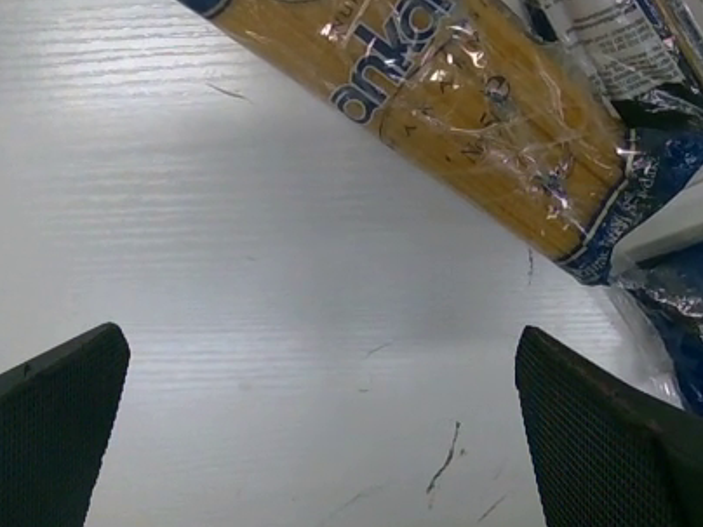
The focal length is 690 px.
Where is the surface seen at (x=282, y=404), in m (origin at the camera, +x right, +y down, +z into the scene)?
(-0.031, 0.064, 0.311)

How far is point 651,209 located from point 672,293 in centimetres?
4.5

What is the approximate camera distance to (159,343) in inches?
11.68

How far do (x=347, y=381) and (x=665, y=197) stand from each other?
15.3 cm

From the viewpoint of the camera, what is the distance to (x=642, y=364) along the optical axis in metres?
0.321

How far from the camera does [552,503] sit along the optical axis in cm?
12.0

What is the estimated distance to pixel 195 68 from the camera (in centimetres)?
26.3

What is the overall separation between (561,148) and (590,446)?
16.7 cm

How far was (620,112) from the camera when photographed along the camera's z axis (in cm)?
25.9

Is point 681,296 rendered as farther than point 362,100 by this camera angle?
Yes

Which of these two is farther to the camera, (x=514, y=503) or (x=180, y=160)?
(x=514, y=503)

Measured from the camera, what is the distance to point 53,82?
0.853 feet

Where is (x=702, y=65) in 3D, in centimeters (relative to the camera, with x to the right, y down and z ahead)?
(12.8, -7.2, 24.9)

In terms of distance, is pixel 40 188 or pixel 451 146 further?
pixel 40 188

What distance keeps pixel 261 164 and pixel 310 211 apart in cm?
2.8

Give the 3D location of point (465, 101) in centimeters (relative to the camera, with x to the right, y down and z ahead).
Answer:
(4.0, -5.7, 24.2)

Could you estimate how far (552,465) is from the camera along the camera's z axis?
0.393 ft

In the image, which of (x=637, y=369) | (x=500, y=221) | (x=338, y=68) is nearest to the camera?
(x=338, y=68)

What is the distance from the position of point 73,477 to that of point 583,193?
20.1 cm

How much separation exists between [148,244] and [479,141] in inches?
5.50

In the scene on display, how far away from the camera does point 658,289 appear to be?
0.925ft

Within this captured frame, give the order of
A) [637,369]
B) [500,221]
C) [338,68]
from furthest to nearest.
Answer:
[637,369], [500,221], [338,68]

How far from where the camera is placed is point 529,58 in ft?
0.792
